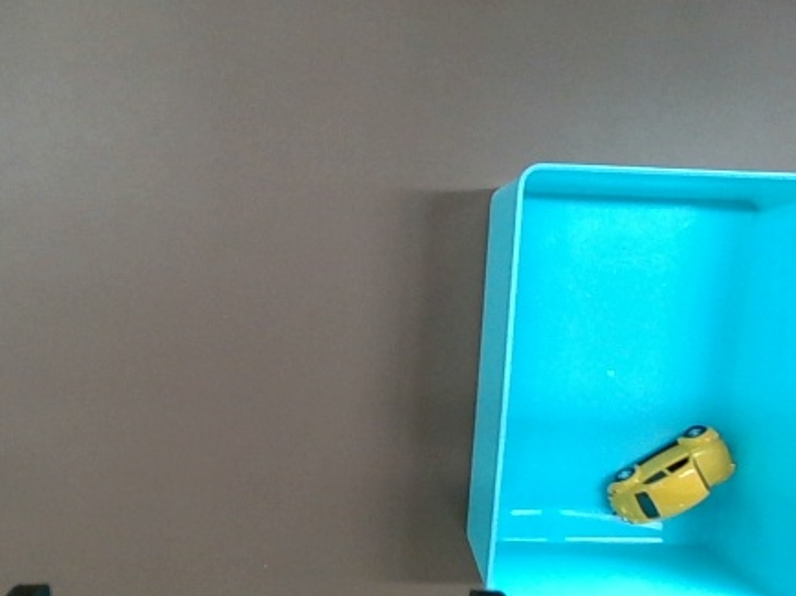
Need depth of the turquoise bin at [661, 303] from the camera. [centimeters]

58.3

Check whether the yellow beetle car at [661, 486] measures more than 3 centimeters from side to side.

Yes.

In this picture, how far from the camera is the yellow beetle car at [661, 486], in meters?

0.572

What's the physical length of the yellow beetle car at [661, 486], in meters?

0.101

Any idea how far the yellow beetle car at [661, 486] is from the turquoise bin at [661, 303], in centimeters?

15.0

